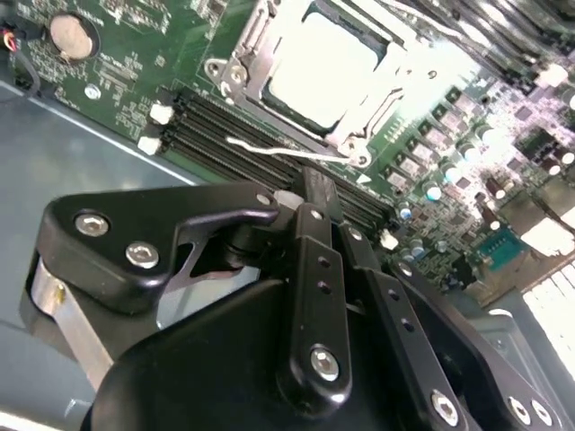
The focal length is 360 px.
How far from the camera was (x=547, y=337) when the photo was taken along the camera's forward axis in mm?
181

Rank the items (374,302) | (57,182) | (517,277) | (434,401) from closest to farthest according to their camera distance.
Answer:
1. (434,401)
2. (374,302)
3. (57,182)
4. (517,277)

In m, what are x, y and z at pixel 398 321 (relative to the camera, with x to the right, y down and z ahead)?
(0.026, 0.025, 0.082)

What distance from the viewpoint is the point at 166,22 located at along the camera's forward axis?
171 mm

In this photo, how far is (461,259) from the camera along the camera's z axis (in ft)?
0.774

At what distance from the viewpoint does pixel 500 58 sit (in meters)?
0.166

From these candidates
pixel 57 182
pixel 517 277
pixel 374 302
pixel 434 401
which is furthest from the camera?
pixel 517 277

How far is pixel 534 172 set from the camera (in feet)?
0.658

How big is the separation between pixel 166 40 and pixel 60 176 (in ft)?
0.273

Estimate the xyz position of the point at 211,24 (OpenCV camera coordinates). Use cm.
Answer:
(-3.6, -9.1, 17.0)

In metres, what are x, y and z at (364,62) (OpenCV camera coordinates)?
(0.037, -0.071, 0.167)

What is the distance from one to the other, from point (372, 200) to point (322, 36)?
98mm

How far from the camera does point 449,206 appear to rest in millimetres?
217

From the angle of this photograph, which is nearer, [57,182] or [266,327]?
[266,327]

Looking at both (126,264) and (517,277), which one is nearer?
(126,264)

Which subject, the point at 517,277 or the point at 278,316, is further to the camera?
the point at 517,277

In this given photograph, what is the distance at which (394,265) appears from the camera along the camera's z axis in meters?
0.116

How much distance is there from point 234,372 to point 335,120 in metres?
0.148

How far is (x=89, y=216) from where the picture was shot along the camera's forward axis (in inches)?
2.92

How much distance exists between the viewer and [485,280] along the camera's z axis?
0.223 meters

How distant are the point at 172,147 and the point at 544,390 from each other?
0.225 metres

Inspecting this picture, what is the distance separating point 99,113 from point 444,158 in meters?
0.196

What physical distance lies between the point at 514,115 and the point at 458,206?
5.9 centimetres
